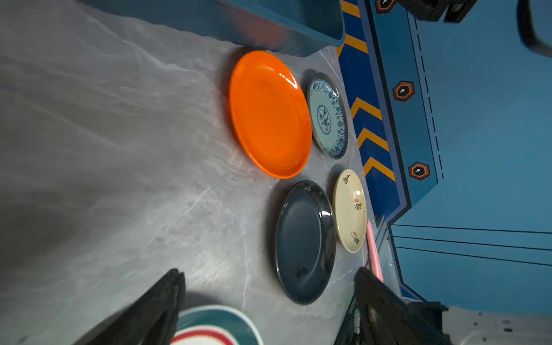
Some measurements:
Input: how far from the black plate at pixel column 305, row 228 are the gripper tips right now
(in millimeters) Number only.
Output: 201
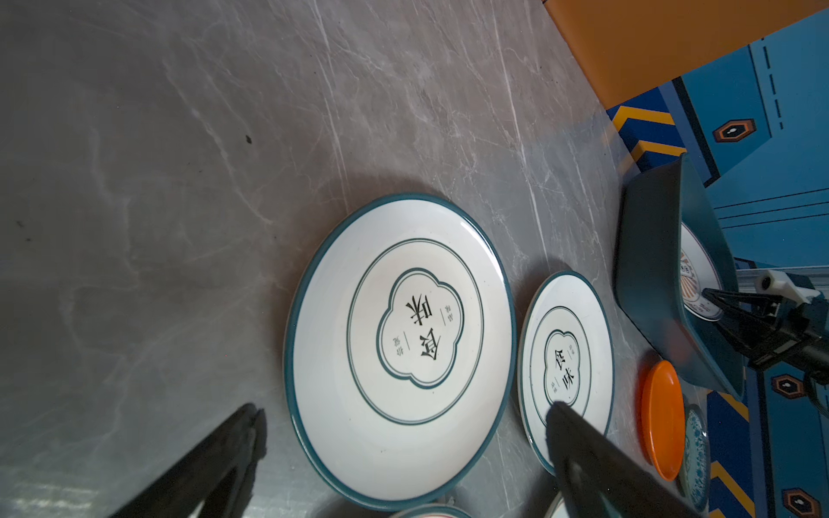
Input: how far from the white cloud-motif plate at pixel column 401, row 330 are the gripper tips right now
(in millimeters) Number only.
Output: 100
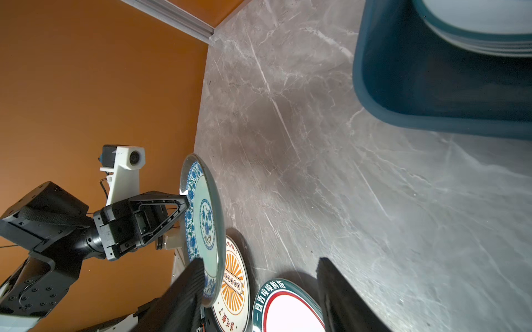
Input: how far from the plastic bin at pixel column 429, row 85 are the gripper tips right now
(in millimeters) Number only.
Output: 197
